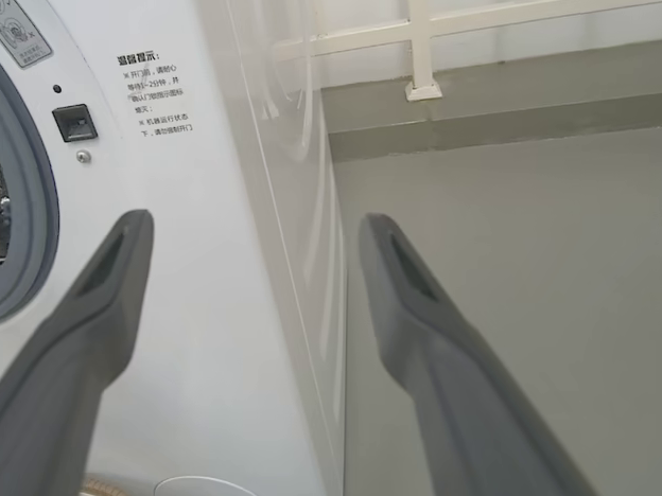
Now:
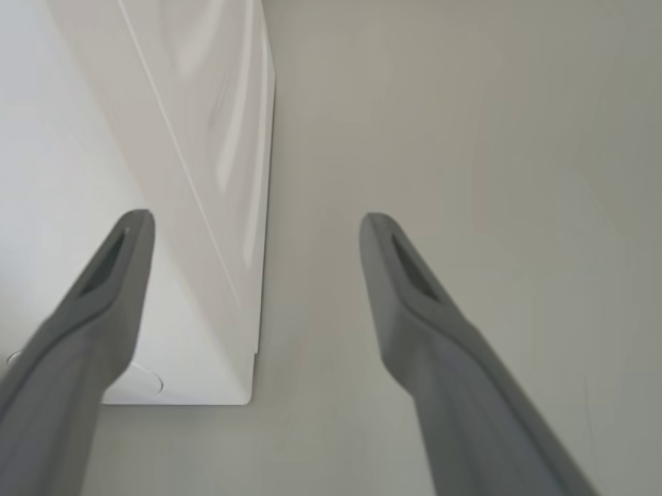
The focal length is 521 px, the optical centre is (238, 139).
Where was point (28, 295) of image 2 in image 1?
[202, 429]
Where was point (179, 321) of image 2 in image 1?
[303, 458]
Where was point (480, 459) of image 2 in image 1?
on the gripper
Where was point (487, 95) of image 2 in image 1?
[533, 284]
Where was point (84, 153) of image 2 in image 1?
[270, 336]
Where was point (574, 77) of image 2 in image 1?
[607, 271]
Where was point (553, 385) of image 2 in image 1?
out of view
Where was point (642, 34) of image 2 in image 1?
out of view
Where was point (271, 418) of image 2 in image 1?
out of view
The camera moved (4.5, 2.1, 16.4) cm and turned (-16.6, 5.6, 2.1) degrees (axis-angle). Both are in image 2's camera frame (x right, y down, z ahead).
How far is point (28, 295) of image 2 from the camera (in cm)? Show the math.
Same point in image 1: (202, 429)
Lens distortion: small
Without the rotation = (202, 429) rotated by (16.6, -5.6, -2.1) degrees = (164, 258)
Parallax in x = 164 - 28 = 136 px
Pixels from centre = 164 - 238 = -74 px
Depth = (focal length * move right - pixels from centre * move ahead) / parallax = (521 * 4.5 - (-74) * 16.4) / 136 = (2344.5 - (-1213.6)) / 136 = 3558.1 / 136 = 26.2 cm
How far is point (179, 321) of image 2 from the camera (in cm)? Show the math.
Same point in image 1: (303, 458)
Lens distortion: small
Without the rotation = (303, 458) rotated by (16.6, -5.6, -2.1) degrees = (254, 275)
Parallax in x = 254 - 179 = 75 px
Pixels from centre = 254 - 238 = 16 px
Depth = (focal length * move right - pixels from centre * move ahead) / parallax = (521 * 4.5 - 16 * 16.4) / 75 = (2344.5 - 262.4) / 75 = 2082.1 / 75 = 27.8 cm
